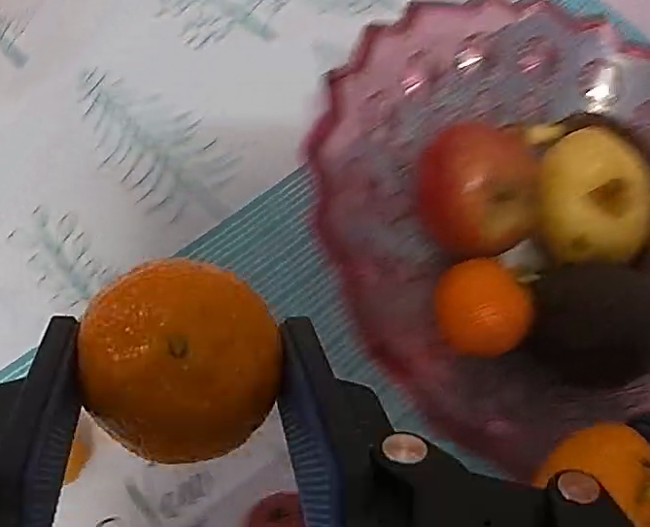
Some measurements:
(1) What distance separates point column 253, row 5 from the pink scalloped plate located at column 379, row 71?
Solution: roughly 15.1 cm
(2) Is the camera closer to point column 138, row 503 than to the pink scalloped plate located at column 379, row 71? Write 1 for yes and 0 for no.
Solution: 1
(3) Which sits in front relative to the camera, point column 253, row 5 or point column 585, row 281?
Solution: Point column 585, row 281 is nearer.
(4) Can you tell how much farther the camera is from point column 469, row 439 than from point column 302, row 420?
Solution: Approximately 10.2 cm.
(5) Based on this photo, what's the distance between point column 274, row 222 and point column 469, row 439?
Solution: Close to 15.9 cm.
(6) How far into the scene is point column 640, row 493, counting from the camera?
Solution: It's 12.7 cm away.
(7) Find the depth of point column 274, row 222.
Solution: Looks like 31.3 cm.
